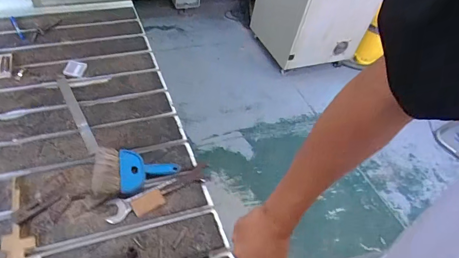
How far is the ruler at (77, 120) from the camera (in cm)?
83.2
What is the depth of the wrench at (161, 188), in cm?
70.3
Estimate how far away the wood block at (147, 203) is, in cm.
67.9
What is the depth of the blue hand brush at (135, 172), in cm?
70.7
